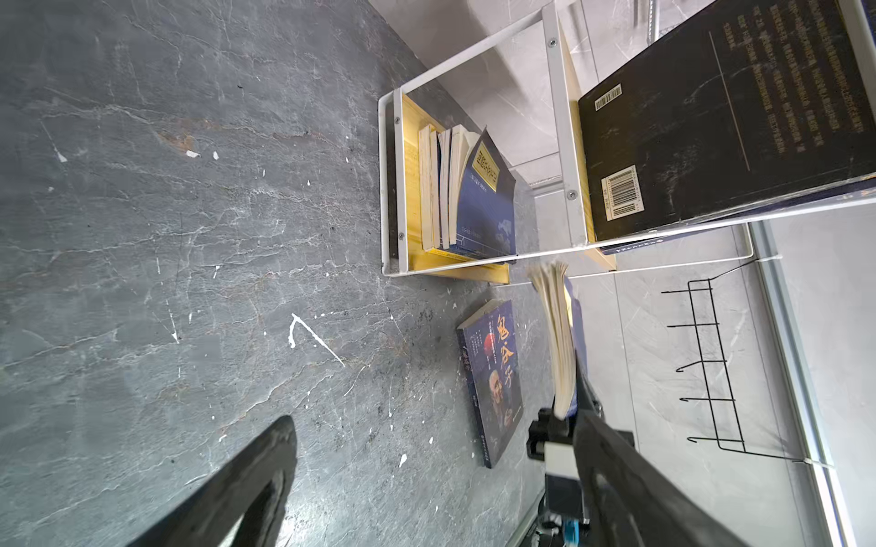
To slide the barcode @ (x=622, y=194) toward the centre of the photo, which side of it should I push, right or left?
right
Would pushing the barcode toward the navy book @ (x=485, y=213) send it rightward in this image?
no
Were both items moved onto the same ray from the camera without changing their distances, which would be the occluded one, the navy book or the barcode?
the navy book
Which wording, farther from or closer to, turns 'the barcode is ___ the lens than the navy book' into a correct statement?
closer to
